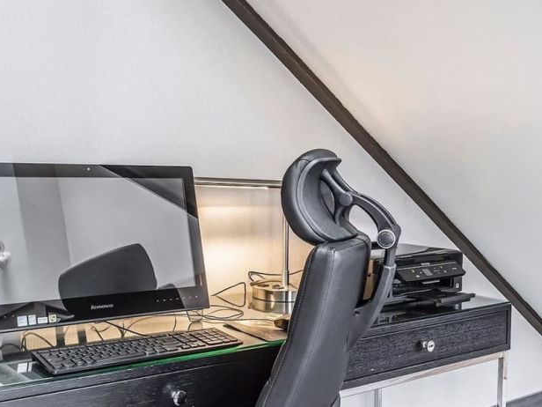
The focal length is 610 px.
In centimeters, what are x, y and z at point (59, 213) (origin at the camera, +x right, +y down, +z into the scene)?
(-51, 2, 150)

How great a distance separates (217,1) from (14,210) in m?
0.95

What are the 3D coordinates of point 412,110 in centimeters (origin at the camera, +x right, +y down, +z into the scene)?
(48, -31, 206)

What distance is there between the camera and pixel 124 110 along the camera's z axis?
178 cm

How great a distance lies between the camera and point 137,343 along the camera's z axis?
4.31ft

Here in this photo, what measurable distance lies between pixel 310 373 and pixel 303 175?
34 cm

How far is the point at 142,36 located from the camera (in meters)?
1.81

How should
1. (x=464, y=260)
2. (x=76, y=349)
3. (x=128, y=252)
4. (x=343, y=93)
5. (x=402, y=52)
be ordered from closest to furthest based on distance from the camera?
(x=76, y=349) < (x=128, y=252) < (x=402, y=52) < (x=343, y=93) < (x=464, y=260)

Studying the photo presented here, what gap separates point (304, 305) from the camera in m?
1.03

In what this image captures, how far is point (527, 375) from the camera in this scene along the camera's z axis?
284 cm

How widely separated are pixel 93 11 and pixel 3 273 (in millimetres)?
778

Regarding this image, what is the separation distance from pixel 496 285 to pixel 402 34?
4.44 ft

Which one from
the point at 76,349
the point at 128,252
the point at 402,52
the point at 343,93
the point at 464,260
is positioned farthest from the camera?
the point at 464,260

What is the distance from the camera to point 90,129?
5.65 feet

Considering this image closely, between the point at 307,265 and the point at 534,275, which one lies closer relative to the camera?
the point at 307,265

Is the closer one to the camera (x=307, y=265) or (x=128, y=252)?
(x=307, y=265)

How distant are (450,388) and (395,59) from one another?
59.5 inches

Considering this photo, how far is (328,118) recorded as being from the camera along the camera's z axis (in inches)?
88.6

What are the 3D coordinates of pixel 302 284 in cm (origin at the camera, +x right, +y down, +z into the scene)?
(5, 14, 104)

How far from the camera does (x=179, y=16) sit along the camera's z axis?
1885 mm

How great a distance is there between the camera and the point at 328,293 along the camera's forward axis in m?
1.02

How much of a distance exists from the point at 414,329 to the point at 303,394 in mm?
722

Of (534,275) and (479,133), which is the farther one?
(534,275)
